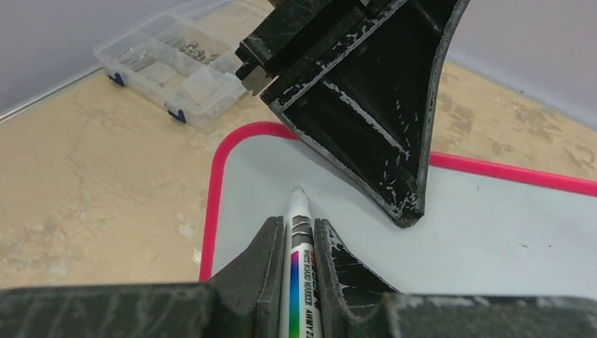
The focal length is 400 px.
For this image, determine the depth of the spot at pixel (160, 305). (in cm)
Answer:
3.3 cm
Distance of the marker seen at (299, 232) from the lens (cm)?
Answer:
12.3 cm
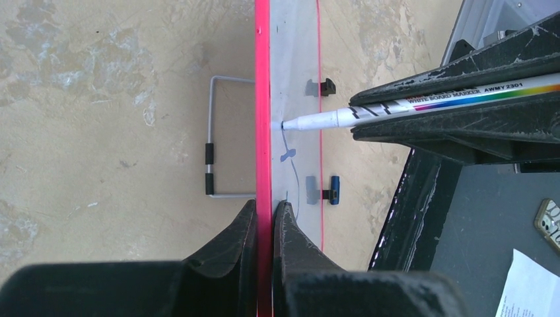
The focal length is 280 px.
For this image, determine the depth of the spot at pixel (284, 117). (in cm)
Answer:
15.0 cm
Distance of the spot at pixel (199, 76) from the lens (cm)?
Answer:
35.3 cm
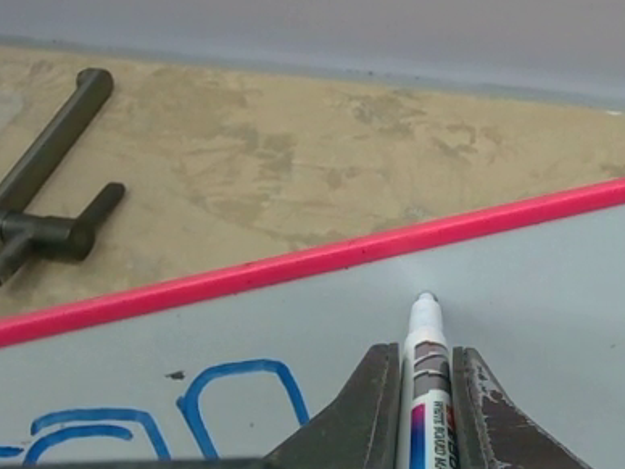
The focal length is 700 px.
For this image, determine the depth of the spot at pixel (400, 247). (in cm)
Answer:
18.1 cm
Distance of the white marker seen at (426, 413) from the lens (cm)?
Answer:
11.4 cm
